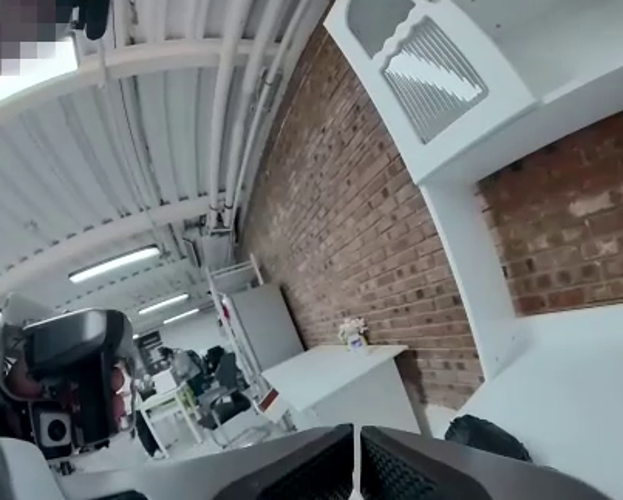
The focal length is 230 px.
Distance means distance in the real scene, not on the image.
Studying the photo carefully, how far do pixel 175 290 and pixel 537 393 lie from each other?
579.0 cm

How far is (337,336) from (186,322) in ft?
15.254

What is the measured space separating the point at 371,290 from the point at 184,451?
117.89 inches

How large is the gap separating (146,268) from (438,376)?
14.834ft

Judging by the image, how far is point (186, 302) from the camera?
5.054 m

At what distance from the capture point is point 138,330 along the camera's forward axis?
14.688 feet

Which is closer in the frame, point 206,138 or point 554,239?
point 554,239

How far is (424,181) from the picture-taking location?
1.610ft

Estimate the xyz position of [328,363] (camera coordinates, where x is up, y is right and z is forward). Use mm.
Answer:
(-659, 86, 1261)

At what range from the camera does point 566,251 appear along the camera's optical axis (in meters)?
0.404

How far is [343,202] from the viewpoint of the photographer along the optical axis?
1.276 metres

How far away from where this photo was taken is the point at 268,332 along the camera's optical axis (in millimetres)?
2204

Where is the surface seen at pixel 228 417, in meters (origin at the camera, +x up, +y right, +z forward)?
(-1.475, -0.842, 1.782)

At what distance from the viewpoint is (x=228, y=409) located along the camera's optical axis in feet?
6.003

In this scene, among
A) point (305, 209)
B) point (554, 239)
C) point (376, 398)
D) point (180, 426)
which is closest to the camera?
point (554, 239)

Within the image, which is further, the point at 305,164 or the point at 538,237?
the point at 305,164

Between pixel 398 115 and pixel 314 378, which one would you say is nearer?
pixel 398 115

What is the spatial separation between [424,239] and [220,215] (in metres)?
2.712

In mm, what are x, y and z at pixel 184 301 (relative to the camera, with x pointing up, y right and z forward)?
(-1033, -2913, 5062)

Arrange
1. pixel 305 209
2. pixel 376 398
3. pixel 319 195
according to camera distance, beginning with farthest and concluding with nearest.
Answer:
pixel 305 209, pixel 319 195, pixel 376 398

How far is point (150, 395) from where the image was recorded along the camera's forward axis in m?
2.666

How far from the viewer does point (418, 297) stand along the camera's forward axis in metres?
0.928

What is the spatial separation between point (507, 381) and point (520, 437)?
0.185 metres
